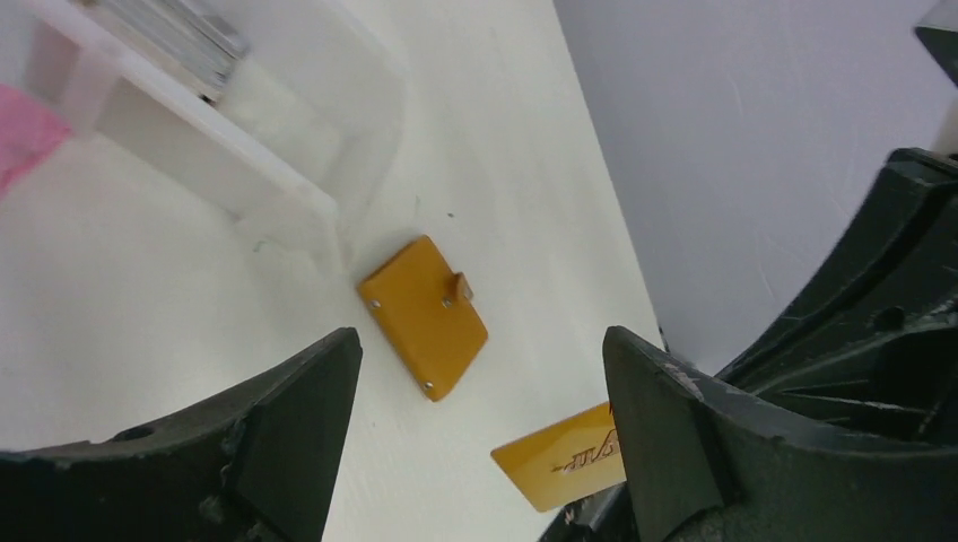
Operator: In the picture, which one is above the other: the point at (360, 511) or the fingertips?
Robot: the fingertips
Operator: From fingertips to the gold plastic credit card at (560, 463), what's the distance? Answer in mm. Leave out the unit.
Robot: 87
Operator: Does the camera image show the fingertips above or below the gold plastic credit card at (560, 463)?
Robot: above
